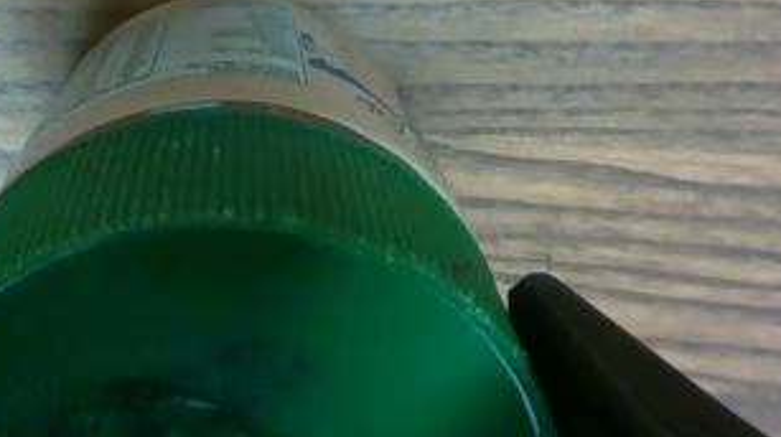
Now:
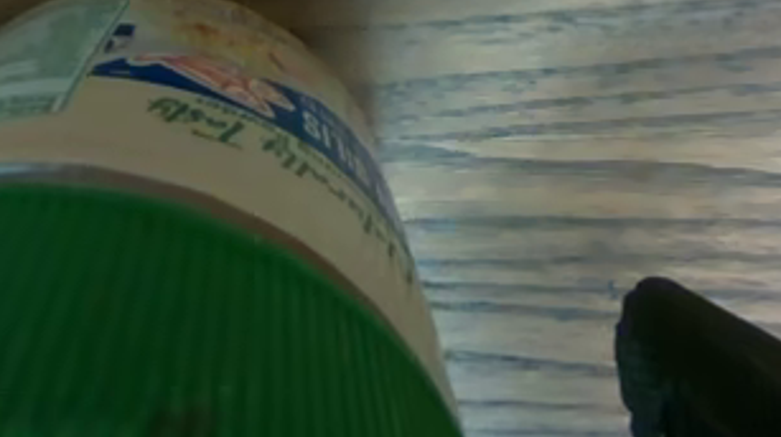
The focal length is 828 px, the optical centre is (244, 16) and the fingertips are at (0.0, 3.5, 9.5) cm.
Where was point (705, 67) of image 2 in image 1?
[629, 93]
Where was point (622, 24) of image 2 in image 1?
[571, 55]
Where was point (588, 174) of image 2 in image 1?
[538, 168]
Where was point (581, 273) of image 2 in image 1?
[526, 247]
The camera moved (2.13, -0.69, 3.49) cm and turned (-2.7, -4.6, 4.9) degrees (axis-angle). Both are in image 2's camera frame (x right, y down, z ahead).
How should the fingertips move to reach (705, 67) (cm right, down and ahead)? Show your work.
In image 1: (629, 93)
Lens distortion: small
Corrected for the turn = (629, 93) rotated by (2.7, 4.6, -4.9) degrees = (716, 19)
Parallax in y = 19 - 67 = -48 px
Pixels from centre = 19 - 16 = 3 px
Depth = (focal length × move down - pixels from centre × move ahead) / parallax = (828 × (-0.69) - 3 × 3.49) / (-48) = (-571.32 - 10.47) / (-48) = -581.79 / (-48) = 12.1 cm
Right of the camera = (x - centre x) × depth / focal length = (705 - 244) × 12.1 / 828 = 6.7 cm
Down from the camera = (y - centre y) × depth / focal length = (67 - 16) × 12.1 / 828 = 0.7 cm
Offset = (right, down, depth) - fingertips = (6.7, 0.7, 12.1) - (0.0, 3.5, 9.5) = (6.7, -2.8, 2.6) cm
Between the fingers? no
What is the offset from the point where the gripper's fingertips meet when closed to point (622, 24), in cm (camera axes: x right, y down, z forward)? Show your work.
In image 1: (571, 55)
Lens distortion: small
Corrected for the turn = (571, 55) rotated by (2.7, 4.6, -4.9) degrees = (651, -15)
Parallax in y = -15 - 24 = -39 px
Pixels from centre = -15 - 16 = -31 px
Depth = (focal length × move down - pixels from centre × move ahead) / parallax = (828 × (-0.69) - (-31) × 3.49) / (-39) = (-571.32 - (-108.19)) / (-39) = -463.13 / (-39) = 11.9 cm
Right of the camera = (x - centre x) × depth / focal length = (622 - 244) × 11.9 / 828 = 5.4 cm
Down from the camera = (y - centre y) × depth / focal length = (24 - 16) × 11.9 / 828 = 0.1 cm
Offset = (right, down, depth) - fingertips = (5.4, 0.1, 11.9) - (0.0, 3.5, 9.5) = (5.4, -3.4, 2.4) cm
Between the fingers? no
